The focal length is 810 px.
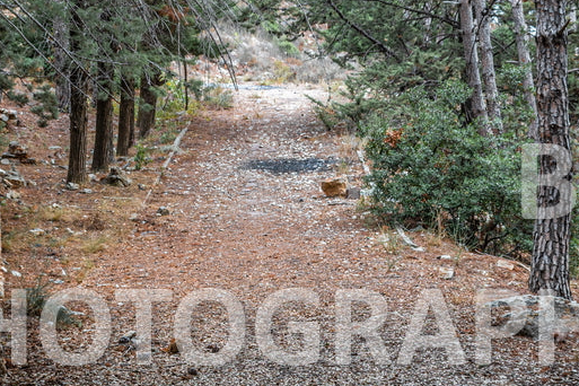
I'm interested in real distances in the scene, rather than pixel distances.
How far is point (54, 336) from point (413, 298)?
4184 millimetres

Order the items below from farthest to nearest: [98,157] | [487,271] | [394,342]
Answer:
1. [98,157]
2. [487,271]
3. [394,342]

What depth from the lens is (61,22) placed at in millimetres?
11062

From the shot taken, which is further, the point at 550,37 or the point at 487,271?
the point at 487,271

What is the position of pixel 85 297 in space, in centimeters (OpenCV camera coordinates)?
(-245, 126, 955)

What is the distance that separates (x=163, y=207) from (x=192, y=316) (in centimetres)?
687

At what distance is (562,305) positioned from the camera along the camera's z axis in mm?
8986

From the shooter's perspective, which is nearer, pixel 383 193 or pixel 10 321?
pixel 10 321

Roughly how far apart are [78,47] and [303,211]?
5.20m

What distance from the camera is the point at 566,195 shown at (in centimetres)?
968

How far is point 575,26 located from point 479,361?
11.1 metres

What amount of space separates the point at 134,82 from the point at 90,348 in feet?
28.6

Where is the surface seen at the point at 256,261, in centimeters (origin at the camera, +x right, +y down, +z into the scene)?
(-48, 101, 1172)

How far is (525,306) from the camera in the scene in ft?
29.0

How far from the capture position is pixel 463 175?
13.1 meters

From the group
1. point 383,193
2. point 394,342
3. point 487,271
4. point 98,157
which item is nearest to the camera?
point 394,342

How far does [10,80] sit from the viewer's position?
1450 cm

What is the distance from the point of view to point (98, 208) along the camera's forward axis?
14844 mm

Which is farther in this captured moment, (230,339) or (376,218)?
(376,218)

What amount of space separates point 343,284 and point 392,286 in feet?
2.03

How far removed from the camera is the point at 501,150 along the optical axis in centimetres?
1303

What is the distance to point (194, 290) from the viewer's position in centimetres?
1006

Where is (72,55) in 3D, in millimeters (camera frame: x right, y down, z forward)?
(-2615, -1635, 9835)
